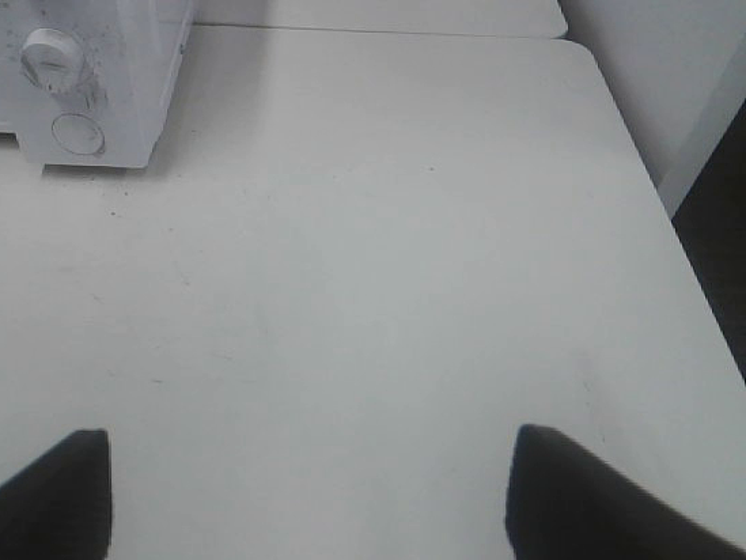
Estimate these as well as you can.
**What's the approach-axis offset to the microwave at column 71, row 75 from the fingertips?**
14.2 in

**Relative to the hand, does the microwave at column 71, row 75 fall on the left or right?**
left

